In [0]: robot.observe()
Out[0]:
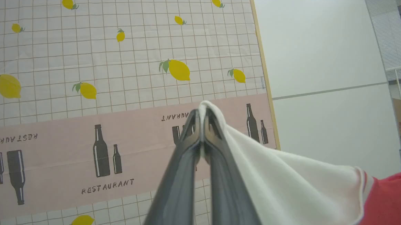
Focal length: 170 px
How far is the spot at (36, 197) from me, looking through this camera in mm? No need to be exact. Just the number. 544
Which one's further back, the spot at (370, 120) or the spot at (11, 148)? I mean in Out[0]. spot at (370, 120)
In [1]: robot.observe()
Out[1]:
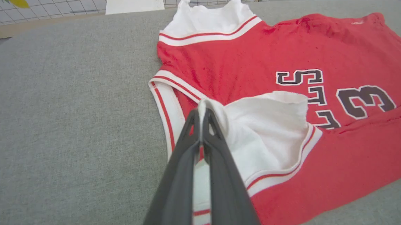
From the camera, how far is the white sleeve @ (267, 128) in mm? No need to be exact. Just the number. 156
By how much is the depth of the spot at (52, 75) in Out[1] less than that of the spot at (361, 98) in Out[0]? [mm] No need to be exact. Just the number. 858
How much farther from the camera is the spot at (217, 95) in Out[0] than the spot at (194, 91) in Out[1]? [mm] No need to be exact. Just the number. 509
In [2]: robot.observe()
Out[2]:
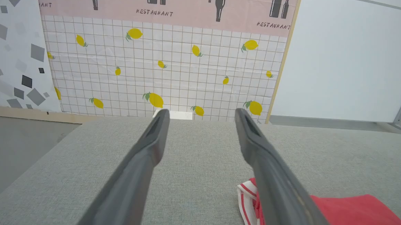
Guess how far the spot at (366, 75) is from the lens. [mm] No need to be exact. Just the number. 1152
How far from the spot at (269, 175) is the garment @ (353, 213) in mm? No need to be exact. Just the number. 260
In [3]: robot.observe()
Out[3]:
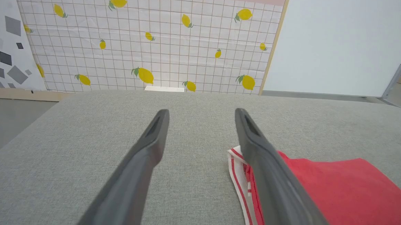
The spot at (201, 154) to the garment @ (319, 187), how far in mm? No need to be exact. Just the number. 152
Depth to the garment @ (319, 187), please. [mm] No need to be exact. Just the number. 198
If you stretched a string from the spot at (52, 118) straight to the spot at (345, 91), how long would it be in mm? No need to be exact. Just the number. 1754
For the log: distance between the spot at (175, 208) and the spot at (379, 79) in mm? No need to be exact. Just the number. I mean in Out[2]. 1651
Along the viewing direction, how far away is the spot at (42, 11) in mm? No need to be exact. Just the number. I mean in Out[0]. 565
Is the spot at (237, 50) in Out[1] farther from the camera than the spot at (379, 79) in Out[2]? no
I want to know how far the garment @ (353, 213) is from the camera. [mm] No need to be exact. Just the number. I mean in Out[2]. 223
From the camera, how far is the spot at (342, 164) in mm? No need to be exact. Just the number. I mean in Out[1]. 173
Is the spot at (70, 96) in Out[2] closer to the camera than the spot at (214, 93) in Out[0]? no
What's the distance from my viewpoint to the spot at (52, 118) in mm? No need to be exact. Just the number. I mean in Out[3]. 321
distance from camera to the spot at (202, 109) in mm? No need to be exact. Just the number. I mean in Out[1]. 99
